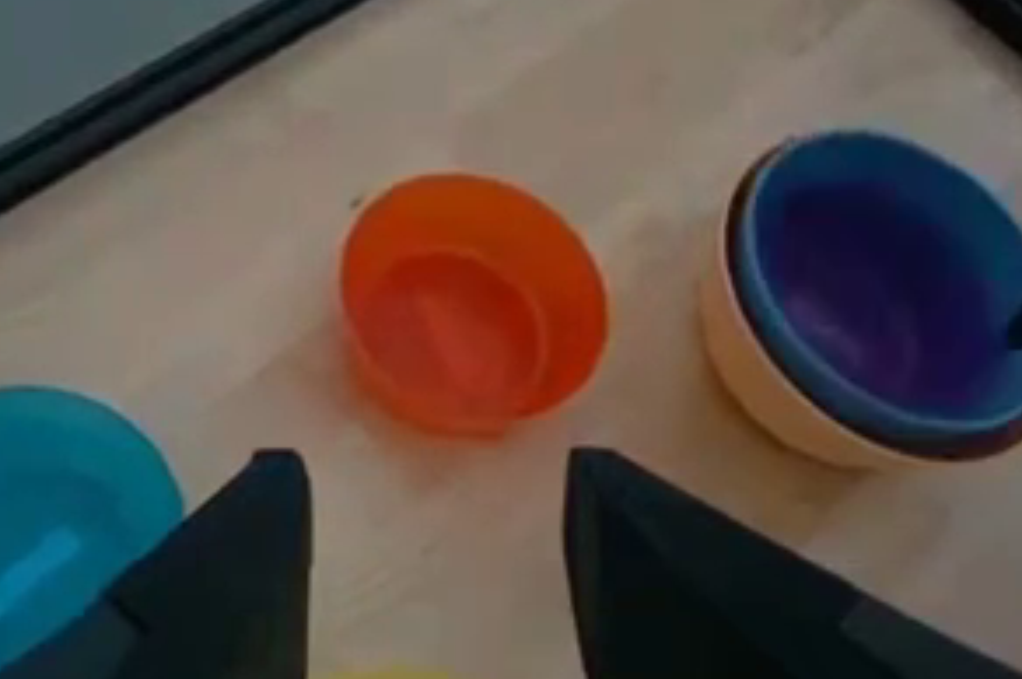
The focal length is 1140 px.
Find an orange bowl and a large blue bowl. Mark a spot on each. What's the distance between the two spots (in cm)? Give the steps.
Orange bowl: pixel (470, 278), depth ~ 53.9 cm
Large blue bowl: pixel (883, 257), depth ~ 54.7 cm
Difference across the image ~ 20.2 cm
Depth difference = 54.7 - 53.9 = 0.8 cm
Straight-line distance = sqrt(difference across the image**2 + depth difference**2) = sqrt(20.2**2 + 0.8**2) = 20.2 cm
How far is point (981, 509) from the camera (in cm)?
54.2
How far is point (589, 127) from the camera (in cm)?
60.5
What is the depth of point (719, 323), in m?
0.516
